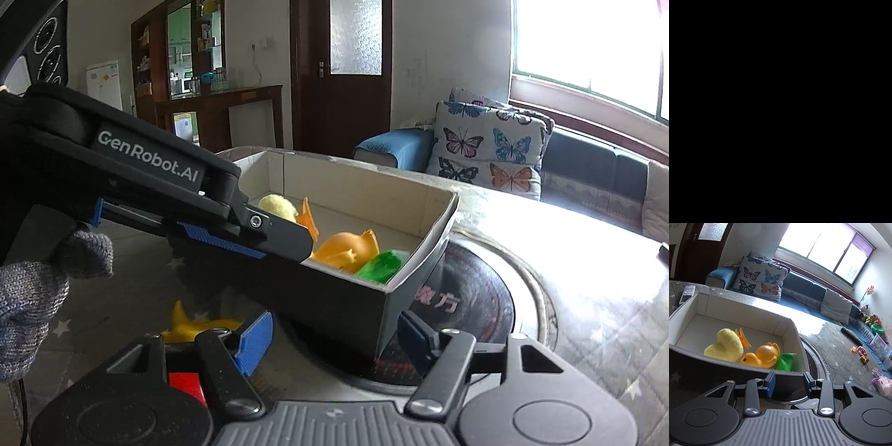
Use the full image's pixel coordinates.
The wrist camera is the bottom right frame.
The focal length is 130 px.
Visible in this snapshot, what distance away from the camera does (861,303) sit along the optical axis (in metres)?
2.390

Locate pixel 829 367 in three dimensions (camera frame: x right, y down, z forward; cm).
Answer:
(15.4, 10.4, 37.1)

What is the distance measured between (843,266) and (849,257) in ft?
0.972

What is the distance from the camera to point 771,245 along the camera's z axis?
5.104ft

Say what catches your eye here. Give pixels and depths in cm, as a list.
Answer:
- yellow toy truck [864,359]: 49.7 cm
- white remote [687,294]: 35.2 cm
- pink toy [862,351]: 56.4 cm
- blue sofa [802,286]: 185.4 cm
- yellow plush toy [726,346]: 21.3 cm
- container [786,326]: 36.8 cm

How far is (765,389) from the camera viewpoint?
0.098 m

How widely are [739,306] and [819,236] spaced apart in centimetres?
281.9

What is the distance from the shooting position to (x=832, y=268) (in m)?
2.502

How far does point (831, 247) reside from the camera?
2.202m

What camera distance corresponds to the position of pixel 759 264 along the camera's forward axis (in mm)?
1410

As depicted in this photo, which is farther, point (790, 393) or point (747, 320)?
point (747, 320)

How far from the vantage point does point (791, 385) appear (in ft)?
0.736

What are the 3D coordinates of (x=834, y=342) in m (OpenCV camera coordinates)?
(0.236, 0.031, 0.531)

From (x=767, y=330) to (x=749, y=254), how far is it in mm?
1563

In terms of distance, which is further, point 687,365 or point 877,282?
point 877,282

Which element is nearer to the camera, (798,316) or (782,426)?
(782,426)

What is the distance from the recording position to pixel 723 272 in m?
1.094

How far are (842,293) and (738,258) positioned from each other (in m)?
2.099
